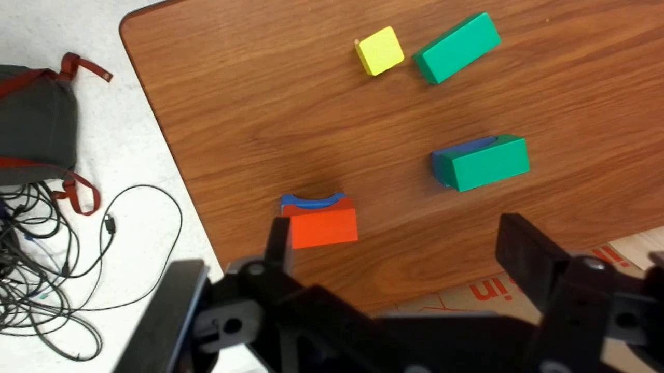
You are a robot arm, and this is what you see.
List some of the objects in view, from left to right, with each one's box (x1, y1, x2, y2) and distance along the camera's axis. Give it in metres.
1. black cable: [0, 182, 183, 361]; 1.263 m
2. gray bag: [0, 53, 112, 215]; 0.967 m
3. blue block: [281, 193, 345, 212]; 0.353 m
4. red block: [283, 198, 358, 249]; 0.332 m
5. yellow block: [355, 26, 405, 76]; 0.305 m
6. cardboard box: [383, 244, 654, 373]; 0.379 m
7. green block: [413, 12, 501, 84]; 0.309 m
8. green block: [432, 135, 530, 192]; 0.304 m
9. blue block: [432, 136, 497, 188]; 0.341 m

